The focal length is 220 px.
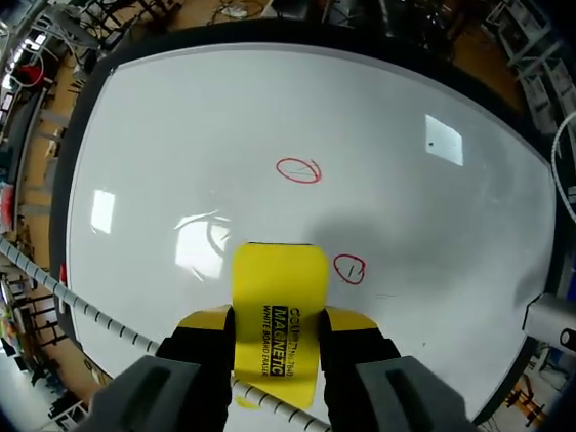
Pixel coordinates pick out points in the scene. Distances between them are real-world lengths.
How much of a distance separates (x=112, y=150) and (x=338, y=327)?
339 mm

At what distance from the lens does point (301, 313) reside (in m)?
0.092

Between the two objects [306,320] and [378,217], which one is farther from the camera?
[378,217]

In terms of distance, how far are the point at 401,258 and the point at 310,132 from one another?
152 millimetres

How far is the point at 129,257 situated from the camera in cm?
21.6

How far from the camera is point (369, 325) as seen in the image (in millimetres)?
78

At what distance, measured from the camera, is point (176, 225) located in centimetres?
21.0

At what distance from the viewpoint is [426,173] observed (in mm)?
188

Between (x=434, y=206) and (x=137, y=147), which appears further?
(x=137, y=147)

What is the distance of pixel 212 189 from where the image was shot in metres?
0.207

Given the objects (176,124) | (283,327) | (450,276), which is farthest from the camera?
(176,124)

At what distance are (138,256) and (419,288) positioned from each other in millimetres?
321

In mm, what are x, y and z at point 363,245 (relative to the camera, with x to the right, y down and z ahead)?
(71, 28, 193)

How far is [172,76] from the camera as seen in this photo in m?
0.217

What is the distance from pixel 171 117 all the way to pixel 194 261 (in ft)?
0.566

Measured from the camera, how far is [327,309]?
0.310 feet

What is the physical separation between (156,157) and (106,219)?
122 millimetres

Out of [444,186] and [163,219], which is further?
[163,219]

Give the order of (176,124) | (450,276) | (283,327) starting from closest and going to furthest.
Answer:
(283,327) < (450,276) < (176,124)

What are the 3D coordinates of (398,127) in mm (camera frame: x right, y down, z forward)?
(116, -91, 191)

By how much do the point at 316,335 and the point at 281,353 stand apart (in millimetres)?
19

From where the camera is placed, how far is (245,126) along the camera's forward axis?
0.674 ft

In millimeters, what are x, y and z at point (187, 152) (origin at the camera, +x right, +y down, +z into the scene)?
(-110, -70, 211)
